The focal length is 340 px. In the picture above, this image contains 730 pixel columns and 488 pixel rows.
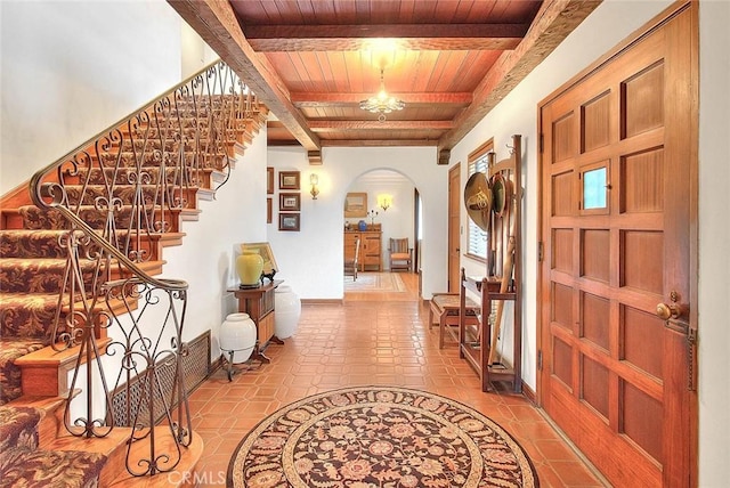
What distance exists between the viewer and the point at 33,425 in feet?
4.41

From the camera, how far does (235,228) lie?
363 cm

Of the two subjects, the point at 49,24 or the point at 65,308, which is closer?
the point at 65,308

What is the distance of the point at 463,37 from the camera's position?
2.24 meters

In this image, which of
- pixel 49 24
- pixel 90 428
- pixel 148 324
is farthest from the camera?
pixel 49 24

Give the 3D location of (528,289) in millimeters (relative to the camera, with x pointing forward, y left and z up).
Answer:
(2652, -1269, -349)

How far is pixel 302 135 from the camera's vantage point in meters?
4.45

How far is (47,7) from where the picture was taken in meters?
2.73

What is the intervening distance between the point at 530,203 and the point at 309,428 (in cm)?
223

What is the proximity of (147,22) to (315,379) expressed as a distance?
4648mm

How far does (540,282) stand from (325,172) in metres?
4.16

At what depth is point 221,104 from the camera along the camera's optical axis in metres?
3.43

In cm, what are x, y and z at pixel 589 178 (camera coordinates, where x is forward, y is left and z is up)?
(189, -124, 36)

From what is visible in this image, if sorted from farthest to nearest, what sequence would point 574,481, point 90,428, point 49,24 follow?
1. point 49,24
2. point 574,481
3. point 90,428

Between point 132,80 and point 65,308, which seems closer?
point 65,308

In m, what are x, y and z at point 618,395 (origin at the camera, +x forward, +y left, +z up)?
(1.66, -1.23, -0.73)

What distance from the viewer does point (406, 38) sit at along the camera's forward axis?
2.22 metres

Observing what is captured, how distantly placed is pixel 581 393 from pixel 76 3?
4.98m

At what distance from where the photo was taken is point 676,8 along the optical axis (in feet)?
4.26

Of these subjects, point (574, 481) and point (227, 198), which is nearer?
point (574, 481)

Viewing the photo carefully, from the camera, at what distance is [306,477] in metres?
1.76

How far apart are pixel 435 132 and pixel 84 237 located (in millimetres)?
4535

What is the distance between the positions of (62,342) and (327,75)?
2.71 m
